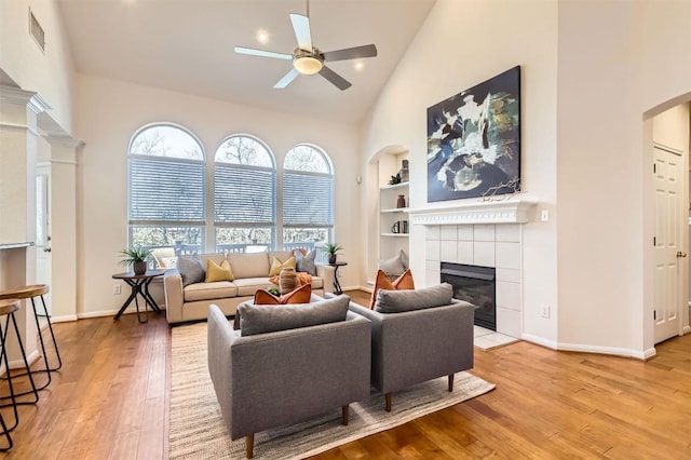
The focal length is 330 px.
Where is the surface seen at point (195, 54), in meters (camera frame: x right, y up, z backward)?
(-2.13, 2.50, -4.69)

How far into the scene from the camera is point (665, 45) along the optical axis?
2965 mm

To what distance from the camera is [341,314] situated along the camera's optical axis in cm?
212

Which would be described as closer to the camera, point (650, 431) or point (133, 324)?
point (650, 431)

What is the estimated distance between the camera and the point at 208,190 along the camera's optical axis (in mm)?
5488

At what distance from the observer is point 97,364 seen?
3.07 m

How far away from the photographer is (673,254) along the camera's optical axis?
3.77 m

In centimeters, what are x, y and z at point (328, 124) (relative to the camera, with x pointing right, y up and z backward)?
(-33, 211, -659)

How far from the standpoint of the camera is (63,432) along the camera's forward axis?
2.05 meters

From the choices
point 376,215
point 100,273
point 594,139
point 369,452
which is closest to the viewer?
point 369,452

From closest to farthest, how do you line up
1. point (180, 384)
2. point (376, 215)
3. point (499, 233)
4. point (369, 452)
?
point (369, 452), point (180, 384), point (499, 233), point (376, 215)

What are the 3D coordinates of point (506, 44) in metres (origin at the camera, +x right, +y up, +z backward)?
(1.90, 2.18, -3.88)

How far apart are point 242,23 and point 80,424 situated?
4603 mm

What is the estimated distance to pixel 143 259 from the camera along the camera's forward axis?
4.58 metres

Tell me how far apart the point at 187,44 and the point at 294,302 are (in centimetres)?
424

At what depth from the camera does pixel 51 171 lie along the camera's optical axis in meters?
4.40

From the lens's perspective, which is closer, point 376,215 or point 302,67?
point 302,67

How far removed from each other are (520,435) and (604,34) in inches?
145

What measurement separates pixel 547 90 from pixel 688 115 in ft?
6.51

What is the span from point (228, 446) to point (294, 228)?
4.60 metres

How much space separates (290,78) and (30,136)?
2.61m

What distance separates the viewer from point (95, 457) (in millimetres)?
1824
